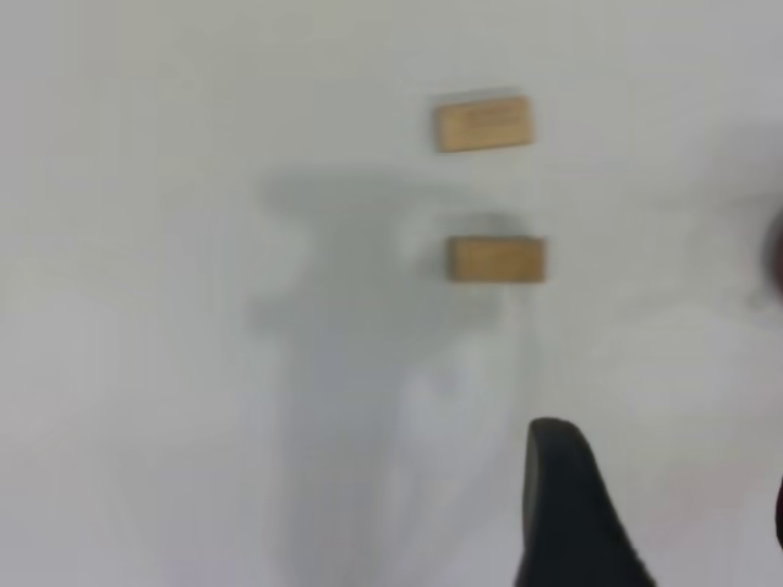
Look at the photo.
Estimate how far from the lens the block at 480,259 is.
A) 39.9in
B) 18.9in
B
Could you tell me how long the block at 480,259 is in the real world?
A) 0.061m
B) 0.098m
A
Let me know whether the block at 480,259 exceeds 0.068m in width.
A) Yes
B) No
B
